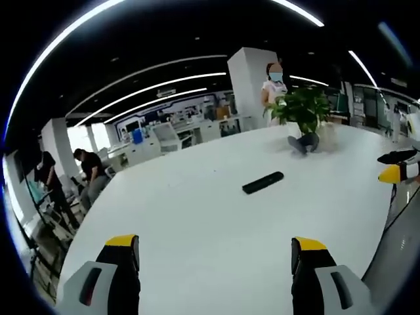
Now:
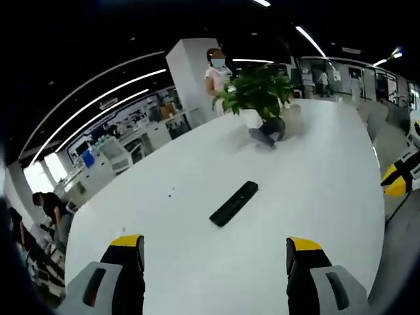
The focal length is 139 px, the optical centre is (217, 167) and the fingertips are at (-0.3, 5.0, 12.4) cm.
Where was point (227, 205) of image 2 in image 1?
[257, 182]
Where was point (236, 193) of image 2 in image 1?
[266, 176]
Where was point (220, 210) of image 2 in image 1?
[250, 184]
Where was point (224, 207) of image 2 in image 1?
[255, 183]
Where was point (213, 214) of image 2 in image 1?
[244, 185]
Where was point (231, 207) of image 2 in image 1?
[260, 183]
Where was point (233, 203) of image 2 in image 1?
[262, 181]
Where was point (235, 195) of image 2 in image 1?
[265, 178]
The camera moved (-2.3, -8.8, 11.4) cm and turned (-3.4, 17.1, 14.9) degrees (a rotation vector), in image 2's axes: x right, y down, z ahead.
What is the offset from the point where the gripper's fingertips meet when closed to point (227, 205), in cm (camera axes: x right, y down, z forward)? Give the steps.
In image 1: (257, 182)
Lens distortion: small
Without the rotation = (257, 182) rotated by (3.4, -17.1, -14.9) degrees = (216, 168)
Shift in y = 168 - 205 = -37 px
Pixels from centre = 168 - 167 = 1 px
Depth = (focal length * move down - pixels from centre * move ahead) / shift = (139 * (-8.8) - 1 * 11.4) / (-37) = (-1223.2 - 11.4) / (-37) = -1234.6 / (-37) = 33.4 cm
Right of the camera: about 2.5 cm
Down from the camera: about 9.4 cm
From the fingertips = (right, down, depth) - fingertips = (2.5, 9.4, 33.4) - (-0.3, 5.0, 12.4) = (2.8, 4.4, 21.0) cm
Between the fingers? no
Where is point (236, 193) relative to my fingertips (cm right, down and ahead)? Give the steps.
In image 1: (266, 176)
Lens distortion: small
Without the rotation = (266, 176) rotated by (3.4, -17.1, -14.9) degrees = (223, 161)
Shift in y = 161 - 193 = -32 px
Pixels from centre = 161 - 167 = -6 px
Depth = (focal length * move down - pixels from centre * move ahead) / shift = (139 * (-8.8) - (-6) * 11.4) / (-32) = (-1223.2 - (-68.4)) / (-32) = -1154.8 / (-32) = 36.1 cm
Right of the camera: about 5.1 cm
Down from the camera: about 6.9 cm
From the fingertips = (right, down, depth) - fingertips = (5.1, 6.9, 36.1) - (-0.3, 5.0, 12.4) = (5.4, 1.9, 23.7) cm
Between the fingers? no
